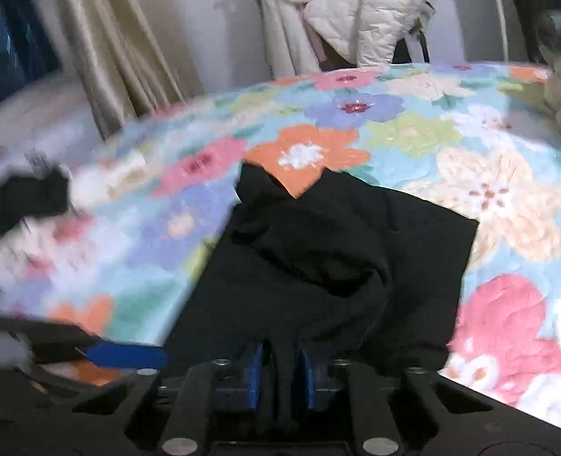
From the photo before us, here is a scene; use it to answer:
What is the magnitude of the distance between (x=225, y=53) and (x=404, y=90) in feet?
4.051

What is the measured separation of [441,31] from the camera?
3.404ft

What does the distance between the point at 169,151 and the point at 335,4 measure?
68.6cm

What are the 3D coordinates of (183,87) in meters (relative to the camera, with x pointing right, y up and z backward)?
(-0.416, 0.627, -1.367)

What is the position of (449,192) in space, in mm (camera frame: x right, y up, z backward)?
(153, 37, -284)

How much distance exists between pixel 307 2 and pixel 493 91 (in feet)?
2.295

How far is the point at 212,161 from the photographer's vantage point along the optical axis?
0.510 m

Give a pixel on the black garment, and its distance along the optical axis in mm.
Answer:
(329, 247), 232 mm

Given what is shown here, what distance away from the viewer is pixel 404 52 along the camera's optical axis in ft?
3.031

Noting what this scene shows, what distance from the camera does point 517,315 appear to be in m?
0.174

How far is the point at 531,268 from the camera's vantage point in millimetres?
194

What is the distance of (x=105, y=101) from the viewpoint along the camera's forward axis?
113.3 cm

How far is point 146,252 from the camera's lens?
0.369m

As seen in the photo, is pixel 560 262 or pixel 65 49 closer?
pixel 560 262

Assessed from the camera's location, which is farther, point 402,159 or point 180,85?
point 180,85

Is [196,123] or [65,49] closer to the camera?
[196,123]

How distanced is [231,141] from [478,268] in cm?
44.0

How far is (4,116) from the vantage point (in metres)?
0.928
